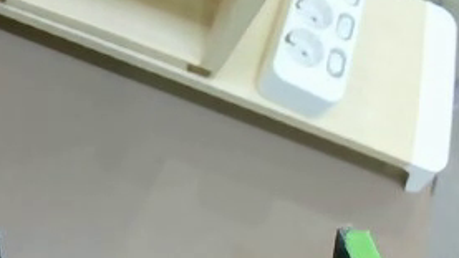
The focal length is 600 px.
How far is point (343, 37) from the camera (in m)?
0.525
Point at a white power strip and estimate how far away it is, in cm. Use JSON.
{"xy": [307, 66], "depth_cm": 50.2}
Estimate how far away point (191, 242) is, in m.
0.512
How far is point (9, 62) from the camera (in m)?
0.550
